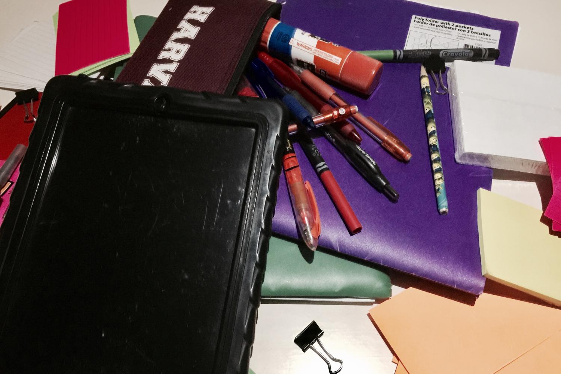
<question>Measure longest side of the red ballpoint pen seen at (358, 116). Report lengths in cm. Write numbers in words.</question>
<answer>Fourteen centimetres</answer>
